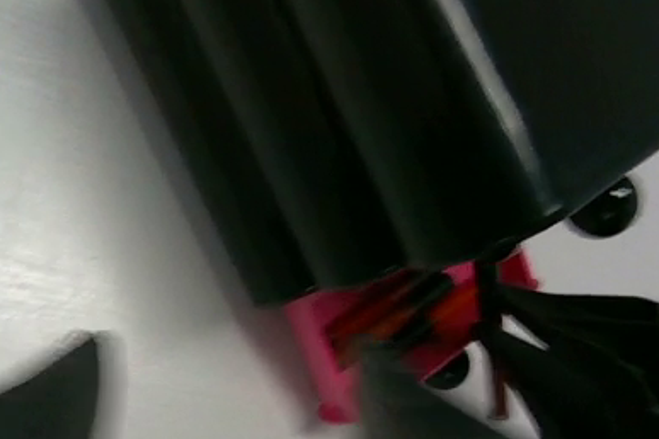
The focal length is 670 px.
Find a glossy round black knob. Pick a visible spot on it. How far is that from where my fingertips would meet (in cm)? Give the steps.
Where the fingertips would meet: pixel (227, 347), depth ≈ 14.9 cm
Glossy round black knob: pixel (610, 213), depth ≈ 26.7 cm
Ahead = object depth - fingertip depth = 26.7 - 14.9 = 11.8 cm
Right of the fingertips ≈ 15.0 cm
Down from the fingertips ≈ -4.0 cm
Total distance = sqrt(ahead^2 + right^2 + down^2) = sqrt(11.8^2 + 15.0^2 + (-4.0)^2) = 19.5 cm
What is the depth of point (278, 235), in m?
0.302
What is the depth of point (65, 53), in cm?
33.4
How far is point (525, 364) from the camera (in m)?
0.325
